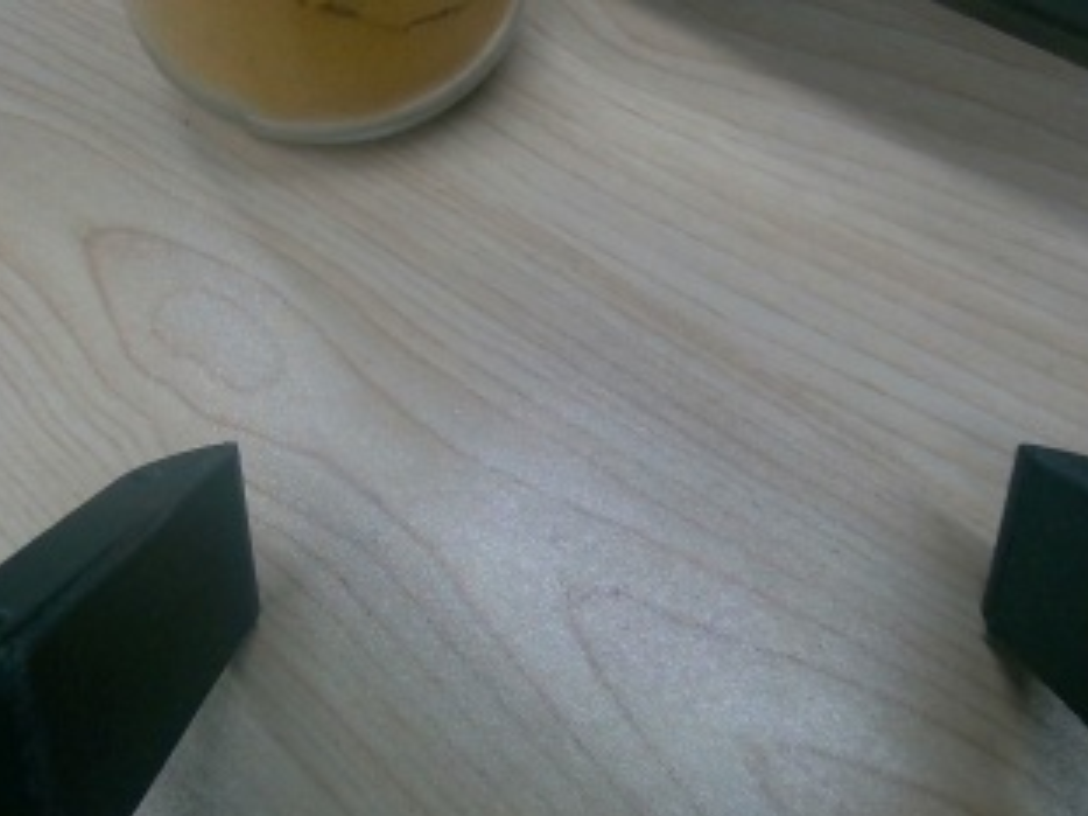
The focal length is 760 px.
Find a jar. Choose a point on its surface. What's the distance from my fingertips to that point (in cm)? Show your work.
Where the fingertips would meet: at (610, 477), depth ≈ 11.2 cm
Jar: at (327, 71), depth ≈ 10.8 cm
Forward = object depth − fingertip depth = 10.8 − 11.2 = -0.4 cm
Right of the fingertips ≈ -4.1 cm
Down from the fingertips ≈ -5.8 cm
Total distance = √(forward² + right² + down²) = √((-0.4)² + (-4.1)² + (-5.8)²) = 7.1 cm
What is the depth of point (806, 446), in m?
0.102
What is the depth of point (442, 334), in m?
0.110
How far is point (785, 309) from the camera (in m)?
0.112
